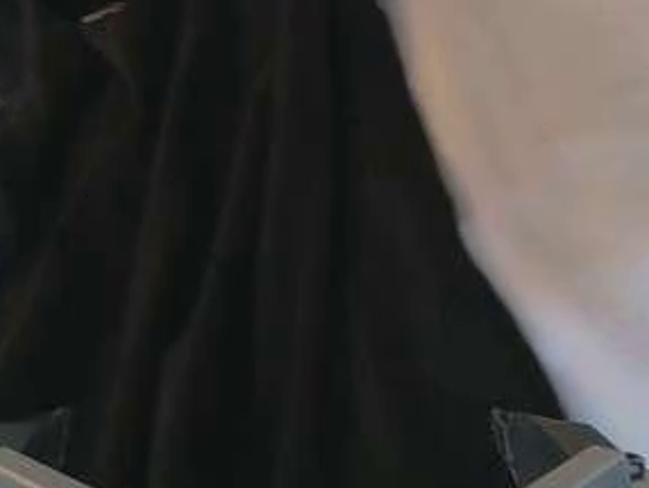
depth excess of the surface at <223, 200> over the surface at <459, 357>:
114 mm.
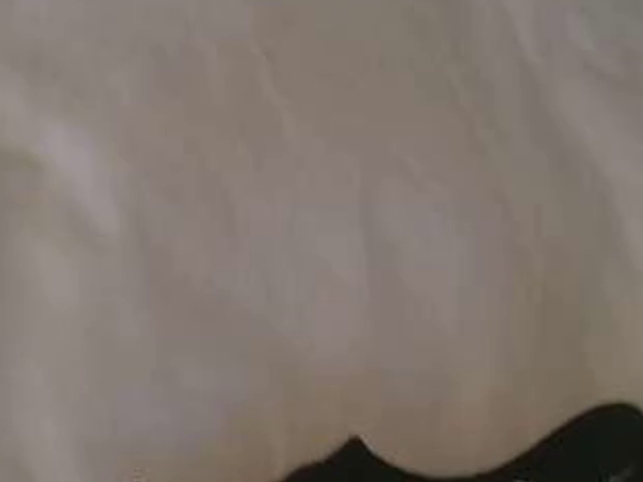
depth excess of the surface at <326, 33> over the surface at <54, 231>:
130 mm.
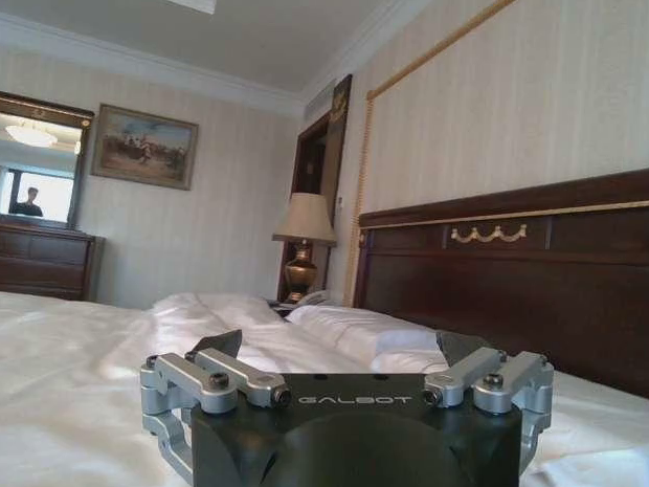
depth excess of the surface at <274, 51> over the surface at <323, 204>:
552 mm.
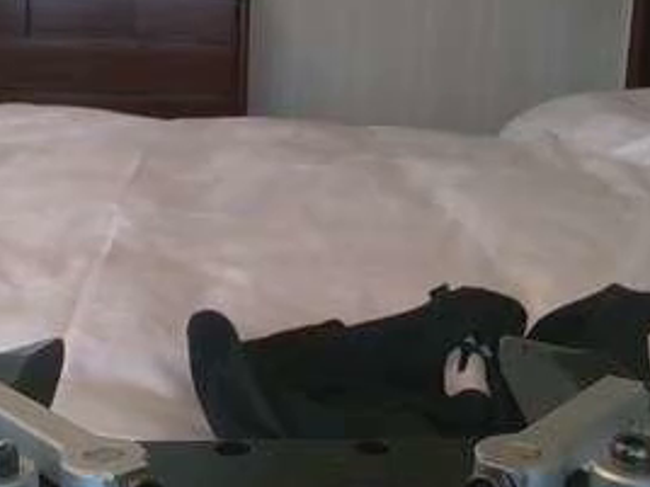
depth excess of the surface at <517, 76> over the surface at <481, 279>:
2998 mm.
